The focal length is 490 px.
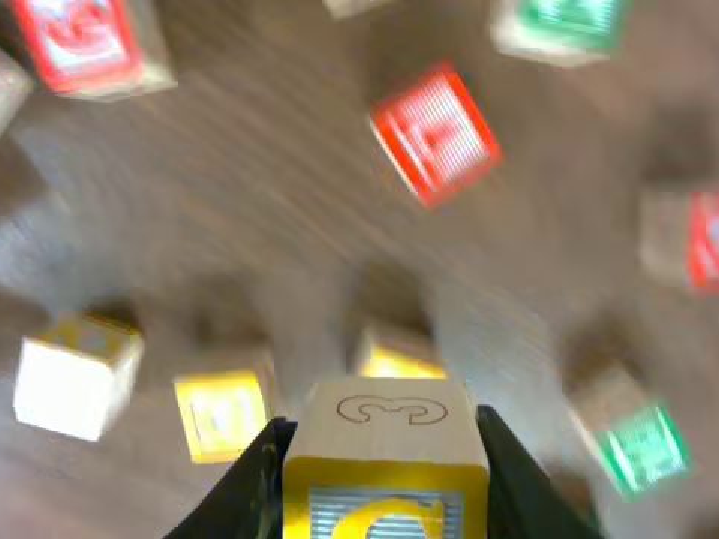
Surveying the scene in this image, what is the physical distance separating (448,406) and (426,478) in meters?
0.02

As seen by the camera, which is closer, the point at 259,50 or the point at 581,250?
the point at 259,50

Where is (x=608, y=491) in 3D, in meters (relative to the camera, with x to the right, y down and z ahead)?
(0.120, 0.107, 0.229)

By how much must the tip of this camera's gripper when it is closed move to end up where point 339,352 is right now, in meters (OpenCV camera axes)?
(-0.010, 0.001, 0.111)

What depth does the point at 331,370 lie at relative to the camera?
20.8 centimetres

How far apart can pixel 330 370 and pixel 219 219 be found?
78 mm

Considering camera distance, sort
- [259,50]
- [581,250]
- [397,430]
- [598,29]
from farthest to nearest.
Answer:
[581,250]
[259,50]
[598,29]
[397,430]

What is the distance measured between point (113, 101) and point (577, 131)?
17.4 centimetres

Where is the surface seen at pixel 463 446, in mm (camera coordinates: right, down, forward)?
(17, 29, 78)

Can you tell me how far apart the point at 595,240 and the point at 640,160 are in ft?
0.11

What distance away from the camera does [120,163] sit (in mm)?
184

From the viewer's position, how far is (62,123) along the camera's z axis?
0.591 feet

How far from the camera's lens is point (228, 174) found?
186mm

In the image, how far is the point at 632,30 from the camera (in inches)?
6.89

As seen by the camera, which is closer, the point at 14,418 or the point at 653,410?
the point at 653,410

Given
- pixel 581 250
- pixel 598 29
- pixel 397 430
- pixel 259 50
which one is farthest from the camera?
pixel 581 250

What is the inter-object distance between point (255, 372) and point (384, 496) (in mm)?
112

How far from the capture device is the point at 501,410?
0.707 feet

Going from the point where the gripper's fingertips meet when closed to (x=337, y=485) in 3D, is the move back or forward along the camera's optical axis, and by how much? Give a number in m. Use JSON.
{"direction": "back", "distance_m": 0.018}

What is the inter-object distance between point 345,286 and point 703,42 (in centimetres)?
16.4

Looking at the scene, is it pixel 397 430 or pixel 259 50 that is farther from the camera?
pixel 259 50

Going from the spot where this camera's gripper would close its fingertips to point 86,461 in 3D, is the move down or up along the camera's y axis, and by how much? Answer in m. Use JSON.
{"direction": "down", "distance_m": 0.052}

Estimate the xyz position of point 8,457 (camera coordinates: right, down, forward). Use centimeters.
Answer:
(-15.5, 8.3, 21.7)

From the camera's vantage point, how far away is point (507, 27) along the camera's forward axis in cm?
16.1

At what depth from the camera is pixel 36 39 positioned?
0.14 metres

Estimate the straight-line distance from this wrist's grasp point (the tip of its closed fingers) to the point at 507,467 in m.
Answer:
0.03

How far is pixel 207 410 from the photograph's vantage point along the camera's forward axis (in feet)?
0.58
